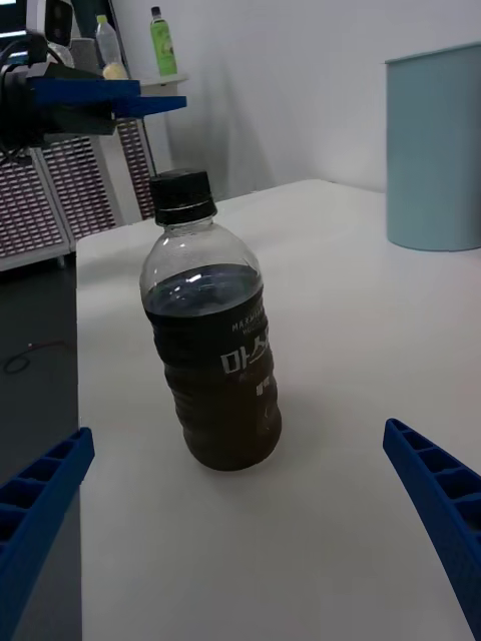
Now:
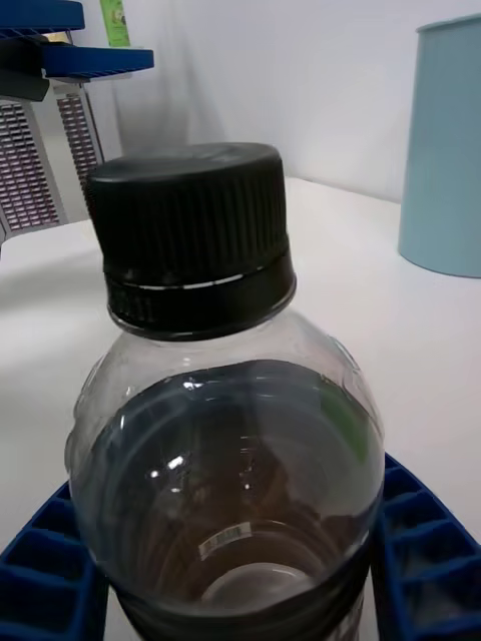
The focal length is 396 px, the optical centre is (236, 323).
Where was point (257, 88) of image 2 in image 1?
[284, 102]
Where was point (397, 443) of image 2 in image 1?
[339, 350]
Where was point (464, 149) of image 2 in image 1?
[419, 150]
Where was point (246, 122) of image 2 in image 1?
[276, 132]
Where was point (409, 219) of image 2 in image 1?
[389, 207]
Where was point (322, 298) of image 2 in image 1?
[314, 269]
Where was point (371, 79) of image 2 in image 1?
[374, 92]
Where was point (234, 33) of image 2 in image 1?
[265, 56]
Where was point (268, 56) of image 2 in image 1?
[292, 75]
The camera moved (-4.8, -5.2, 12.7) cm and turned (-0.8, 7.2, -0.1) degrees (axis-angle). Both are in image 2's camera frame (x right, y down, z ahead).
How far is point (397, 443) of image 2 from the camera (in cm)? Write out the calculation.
Match in image 1: (339, 350)
Lens distortion: small
Without the rotation = (339, 350) rotated by (0.8, -7.2, 0.1) degrees = (287, 344)
Parallax in x = 287 - 397 = -110 px
Pixels from centre = 287 - 236 = 51 px
Depth = (focal length * move right - pixels from centre * move ahead) / parallax = (396 * (-4.8) - 51 * 12.7) / (-110) = (-1900.8 - 647.7) / (-110) = -2548.5 / (-110) = 23.2 cm
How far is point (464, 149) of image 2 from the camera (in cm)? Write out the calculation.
Match in image 1: (419, 150)
Lens distortion: small
Without the rotation = (419, 150) rotated by (0.8, -7.2, 0.1) degrees = (363, 152)
Parallax in x = 363 - 464 = -101 px
Pixels from centre = 363 - 236 = 127 px
Depth = (focal length * move right - pixels from centre * move ahead) / parallax = (396 * (-4.8) - 127 * 12.7) / (-101) = (-1900.8 - 1612.9) / (-101) = -3513.7 / (-101) = 34.8 cm
